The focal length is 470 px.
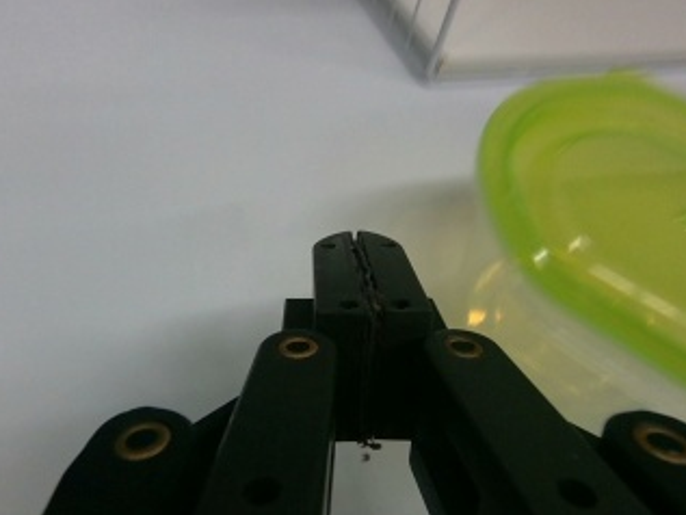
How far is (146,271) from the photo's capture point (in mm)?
143

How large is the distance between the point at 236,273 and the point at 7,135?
0.346 feet

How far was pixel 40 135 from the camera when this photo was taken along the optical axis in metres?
0.168

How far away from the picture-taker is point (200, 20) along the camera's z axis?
9.15 inches

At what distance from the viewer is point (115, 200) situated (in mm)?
157

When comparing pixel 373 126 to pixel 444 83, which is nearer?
pixel 373 126

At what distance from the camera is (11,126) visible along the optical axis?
6.59 inches

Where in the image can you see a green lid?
(643, 228)

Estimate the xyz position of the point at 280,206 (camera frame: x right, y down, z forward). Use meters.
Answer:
(-0.023, -0.018, 0.169)

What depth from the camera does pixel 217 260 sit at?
0.493ft

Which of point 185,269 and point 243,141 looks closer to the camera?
point 185,269

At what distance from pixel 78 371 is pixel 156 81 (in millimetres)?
133

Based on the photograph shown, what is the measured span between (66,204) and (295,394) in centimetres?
13.0

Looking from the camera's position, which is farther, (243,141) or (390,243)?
(243,141)

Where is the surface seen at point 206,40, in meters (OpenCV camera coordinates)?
(-0.067, -0.106, 0.223)

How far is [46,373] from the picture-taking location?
119mm

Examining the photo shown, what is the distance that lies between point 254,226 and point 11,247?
0.251 feet

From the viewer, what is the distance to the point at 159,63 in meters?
0.206
